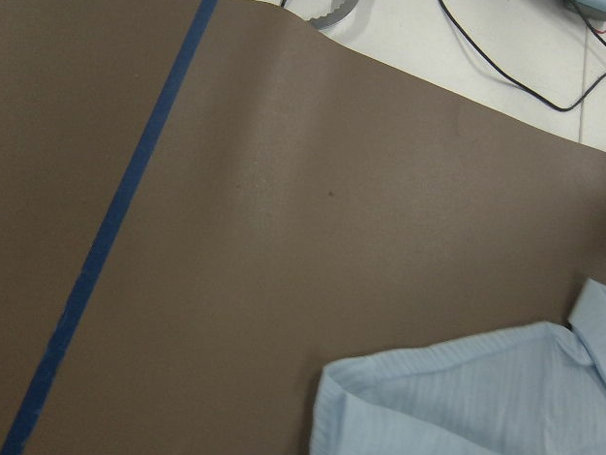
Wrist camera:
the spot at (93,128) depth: 272 mm
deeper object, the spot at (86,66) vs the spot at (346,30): the spot at (346,30)
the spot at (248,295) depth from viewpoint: 267 mm
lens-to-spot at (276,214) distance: 285 mm
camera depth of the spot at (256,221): 281 mm
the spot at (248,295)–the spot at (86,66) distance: 175 mm
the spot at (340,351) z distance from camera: 271 mm
